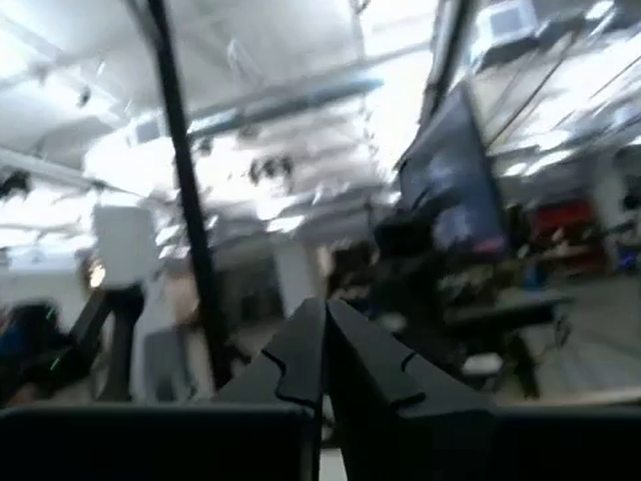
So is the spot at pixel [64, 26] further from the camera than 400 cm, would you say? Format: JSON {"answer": false}
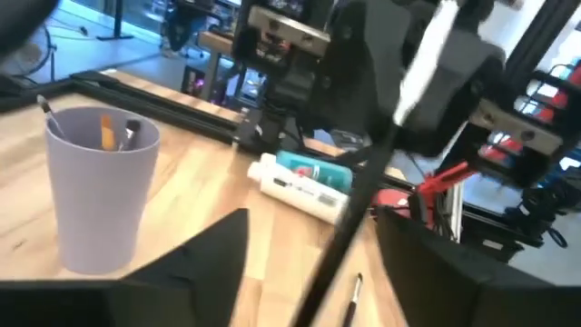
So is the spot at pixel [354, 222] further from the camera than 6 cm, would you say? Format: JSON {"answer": true}
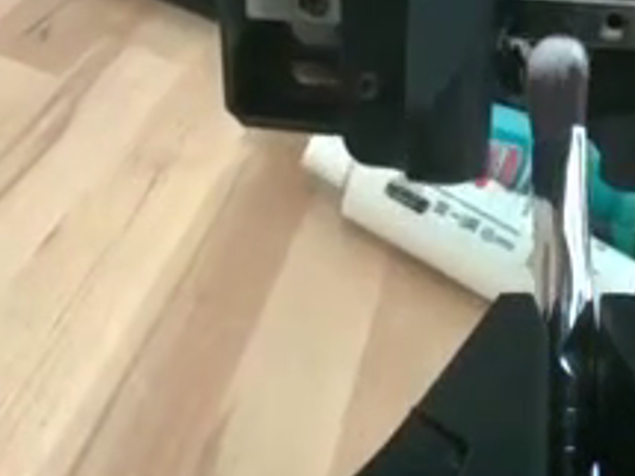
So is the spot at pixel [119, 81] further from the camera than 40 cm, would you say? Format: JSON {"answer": true}
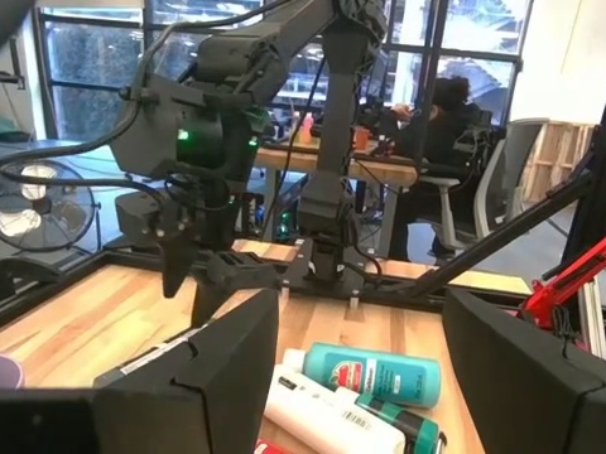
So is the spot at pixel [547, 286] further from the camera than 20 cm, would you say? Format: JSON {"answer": true}
